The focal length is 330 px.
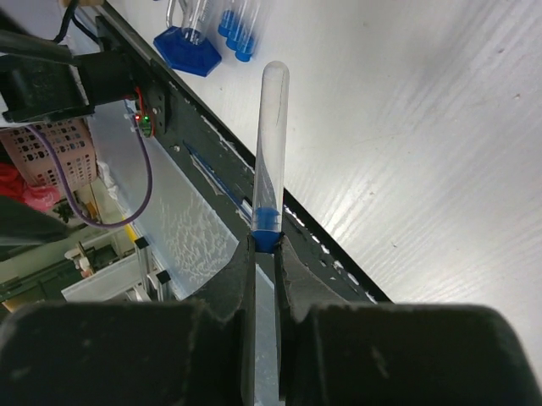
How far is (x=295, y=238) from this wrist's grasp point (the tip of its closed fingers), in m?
0.169

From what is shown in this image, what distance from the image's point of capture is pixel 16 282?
3938 millimetres

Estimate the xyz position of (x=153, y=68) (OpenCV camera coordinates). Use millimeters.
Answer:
(-143, -165, 401)

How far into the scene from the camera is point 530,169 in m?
0.151

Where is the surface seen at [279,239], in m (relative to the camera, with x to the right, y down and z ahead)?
(0.003, 0.014, 0.133)

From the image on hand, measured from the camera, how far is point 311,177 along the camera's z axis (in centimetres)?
26.6

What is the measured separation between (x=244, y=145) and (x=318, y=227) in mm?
109

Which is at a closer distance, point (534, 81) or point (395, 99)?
point (534, 81)

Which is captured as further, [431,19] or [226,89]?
[226,89]

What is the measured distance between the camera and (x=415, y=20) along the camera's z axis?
0.162 m

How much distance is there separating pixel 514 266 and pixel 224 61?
0.860 feet

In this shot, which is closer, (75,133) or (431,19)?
(431,19)

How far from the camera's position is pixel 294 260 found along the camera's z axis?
0.110 metres

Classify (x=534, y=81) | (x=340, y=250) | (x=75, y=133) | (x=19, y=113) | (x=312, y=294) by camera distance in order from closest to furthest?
(x=312, y=294) → (x=534, y=81) → (x=340, y=250) → (x=19, y=113) → (x=75, y=133)

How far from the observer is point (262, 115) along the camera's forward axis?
5.52 inches

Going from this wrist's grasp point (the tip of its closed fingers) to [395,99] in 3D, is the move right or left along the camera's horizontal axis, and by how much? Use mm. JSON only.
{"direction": "right", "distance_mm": 72}

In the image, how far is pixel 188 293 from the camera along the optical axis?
696 millimetres

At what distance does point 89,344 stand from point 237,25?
0.270 meters

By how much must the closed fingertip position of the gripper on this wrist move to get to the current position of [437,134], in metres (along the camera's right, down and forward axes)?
(0.091, -0.054, 0.027)

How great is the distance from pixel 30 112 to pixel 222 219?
9.55 inches

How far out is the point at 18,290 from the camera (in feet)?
12.950

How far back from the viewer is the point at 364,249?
0.831ft

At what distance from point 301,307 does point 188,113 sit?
0.348 m

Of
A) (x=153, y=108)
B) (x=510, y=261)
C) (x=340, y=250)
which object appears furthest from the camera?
(x=153, y=108)

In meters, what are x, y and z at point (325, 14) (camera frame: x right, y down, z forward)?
(0.033, -0.115, 0.198)

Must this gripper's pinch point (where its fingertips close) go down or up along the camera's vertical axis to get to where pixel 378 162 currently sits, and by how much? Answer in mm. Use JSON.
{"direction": "up", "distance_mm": 43}

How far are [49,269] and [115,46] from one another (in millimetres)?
4625
